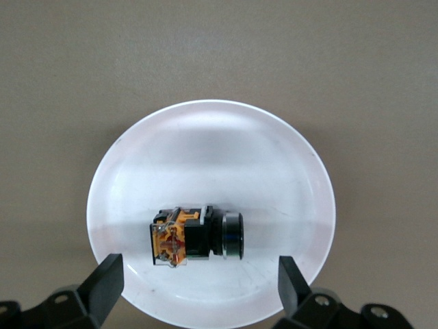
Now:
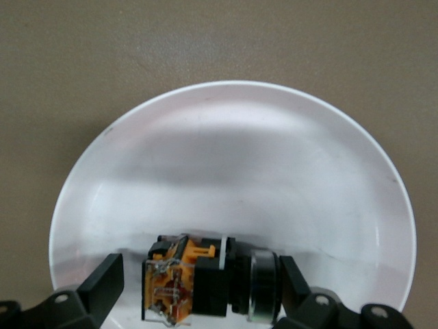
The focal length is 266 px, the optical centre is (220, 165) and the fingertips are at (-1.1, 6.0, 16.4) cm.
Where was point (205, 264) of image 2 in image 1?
[191, 223]
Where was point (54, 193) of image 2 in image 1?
[84, 190]
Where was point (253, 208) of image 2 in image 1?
[223, 183]
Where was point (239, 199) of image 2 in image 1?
[213, 178]
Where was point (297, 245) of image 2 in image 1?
[258, 206]
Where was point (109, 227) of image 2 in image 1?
[125, 208]
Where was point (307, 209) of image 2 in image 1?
[261, 181]
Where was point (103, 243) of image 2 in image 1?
[122, 219]
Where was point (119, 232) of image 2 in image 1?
[132, 210]
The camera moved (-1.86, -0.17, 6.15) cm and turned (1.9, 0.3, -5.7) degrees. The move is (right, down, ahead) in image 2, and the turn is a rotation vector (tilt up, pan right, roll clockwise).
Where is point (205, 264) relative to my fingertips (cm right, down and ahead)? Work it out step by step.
In image 1: (191, 223)
Lens distortion: small
Without the rotation = (191, 223) rotated by (-1.9, -0.3, 5.7) degrees = (183, 229)
Parallax in y = 229 - 264 = -35 px
Pixels from centre = 229 - 165 = 64 px
Depth = (focal length * move down - pixels from centre * move ahead) / parallax = (266 * (-0.17) - 64 * 6.15) / (-35) = (-45.22 - 393.6) / (-35) = -438.82 / (-35) = 12.5 cm
Right of the camera = (x - centre x) * depth / focal length = (205 - 220) * 12.5 / 266 = -0.7 cm
Down from the camera = (y - centre y) * depth / focal length = (264 - 165) * 12.5 / 266 = 4.7 cm
Offset = (right, down, depth) - fingertips = (-0.7, 4.7, 12.5) - (-1.1, 6.0, 16.4) = (0.4, -1.3, -3.9) cm
Between the fingers? maybe
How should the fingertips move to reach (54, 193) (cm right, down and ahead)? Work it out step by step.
In image 1: (84, 190)
Lens distortion: small
Without the rotation = (84, 190) rotated by (-1.9, -0.3, 5.7) degrees = (80, 185)
Parallax in x = 80 - 54 = 26 px
Pixels from centre = 80 - 220 = -140 px
Depth = (focal length * move right - pixels from centre * move ahead) / parallax = (266 * (-1.86) - (-140) * 6.15) / 26 = (-494.76 - (-861)) / 26 = 366.24 / 26 = 14.1 cm
Right of the camera = (x - centre x) * depth / focal length = (54 - 220) * 14.1 / 266 = -8.8 cm
Down from the camera = (y - centre y) * depth / focal length = (193 - 165) * 14.1 / 266 = 1.5 cm
Offset = (right, down, depth) - fingertips = (-8.8, 1.5, 14.1) - (-1.1, 6.0, 16.4) = (-7.7, -4.5, -2.3) cm
Between the fingers? no
